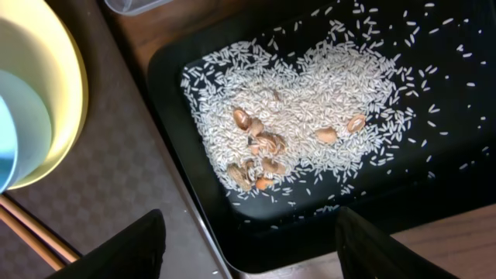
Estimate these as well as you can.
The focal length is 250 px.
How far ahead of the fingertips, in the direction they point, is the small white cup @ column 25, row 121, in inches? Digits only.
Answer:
4.1
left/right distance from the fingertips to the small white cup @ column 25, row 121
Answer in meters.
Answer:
0.167 left
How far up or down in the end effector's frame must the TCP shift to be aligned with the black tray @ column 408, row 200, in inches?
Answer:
2.5 down
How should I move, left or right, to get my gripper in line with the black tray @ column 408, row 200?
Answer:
right
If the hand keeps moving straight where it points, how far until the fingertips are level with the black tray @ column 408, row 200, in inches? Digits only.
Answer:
3.9
